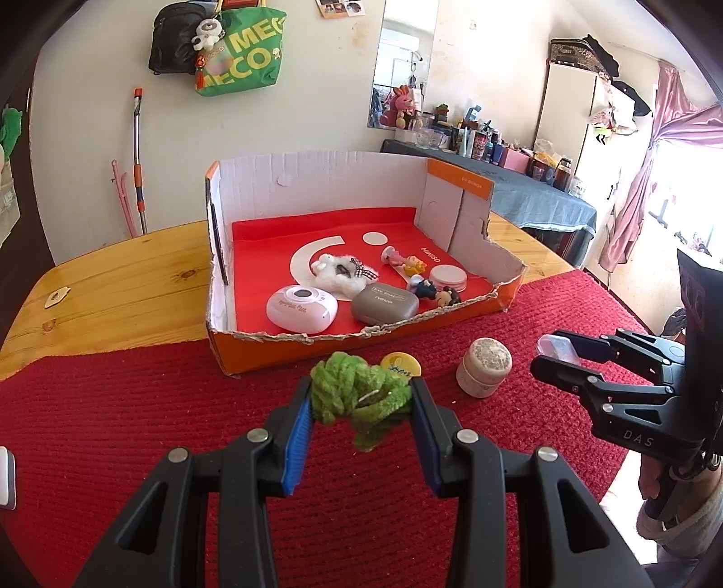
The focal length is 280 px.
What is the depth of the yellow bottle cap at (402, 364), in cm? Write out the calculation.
Real span: about 2.8 cm
Edge pixels: (384, 356), (421, 372)
Apparent span = sqrt((421 - 384)^2 + (372 - 356)^2) = 40 px
Depth = focal length * real span / apparent span = 280 * 2.8 / 40 = 19.6 cm
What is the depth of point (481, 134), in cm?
109.3
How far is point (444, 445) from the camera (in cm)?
7.2
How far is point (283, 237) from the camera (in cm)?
32.7
